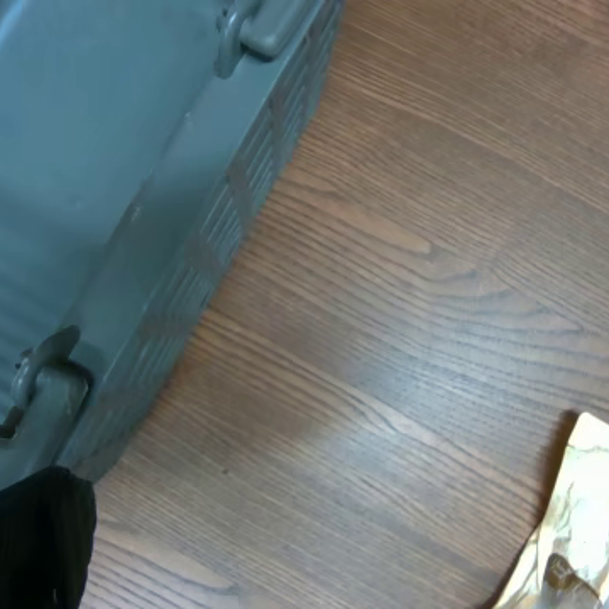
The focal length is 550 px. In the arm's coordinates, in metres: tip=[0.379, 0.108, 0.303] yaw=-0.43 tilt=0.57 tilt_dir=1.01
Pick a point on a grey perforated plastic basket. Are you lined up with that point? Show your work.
Grey perforated plastic basket: pixel (51, 137)
Spot straight below the gripper: (313, 397)
Gap right in the image ≈ -0.195 m
Gap up in the image ≈ 0.188 m
Image right, in the arm's axes = (cos(yaw), sin(yaw)) = (cos(-0.43), sin(-0.43)) = (0.909, -0.417)
Image up, in the arm's axes = (-sin(yaw), cos(yaw)) = (0.417, 0.909)
Move = gap right × image right + gap up × image up = -0.195 × (0.909, -0.417) + 0.188 × (0.417, 0.909) = (-0.099, 0.252) m
Goal = tip + move = (0.379, 0.108) + (-0.099, 0.252) = (0.280, 0.360) m
Distance to move = √((-0.099)² + 0.252²) = 0.271 m
Lined up (within 0.02 m)? 0.271 ≥ 0.02, so no
